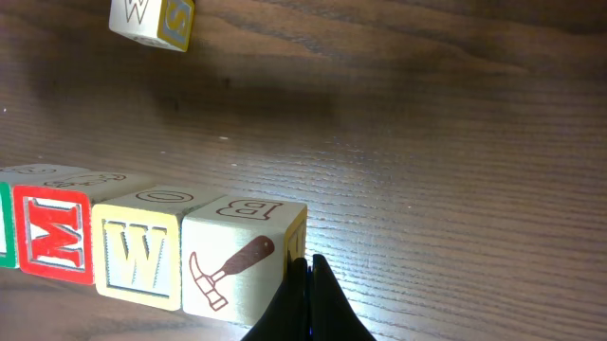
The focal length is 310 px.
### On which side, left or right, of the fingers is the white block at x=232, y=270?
Left.

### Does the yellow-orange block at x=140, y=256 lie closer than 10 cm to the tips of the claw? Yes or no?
Yes.

